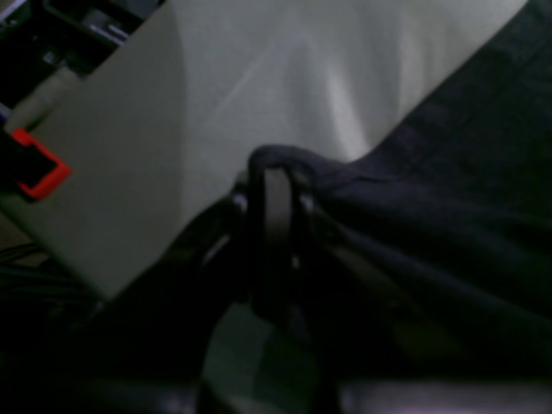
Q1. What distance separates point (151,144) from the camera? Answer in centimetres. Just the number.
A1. 20

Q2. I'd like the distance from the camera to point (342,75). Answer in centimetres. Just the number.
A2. 22

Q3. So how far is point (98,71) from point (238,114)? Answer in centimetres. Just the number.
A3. 12

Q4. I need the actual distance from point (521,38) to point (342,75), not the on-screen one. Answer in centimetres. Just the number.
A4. 13

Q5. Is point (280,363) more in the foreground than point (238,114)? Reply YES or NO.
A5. YES

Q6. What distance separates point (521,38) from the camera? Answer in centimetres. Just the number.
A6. 22

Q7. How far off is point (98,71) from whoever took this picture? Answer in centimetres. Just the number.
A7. 23

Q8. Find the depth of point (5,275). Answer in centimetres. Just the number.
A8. 52

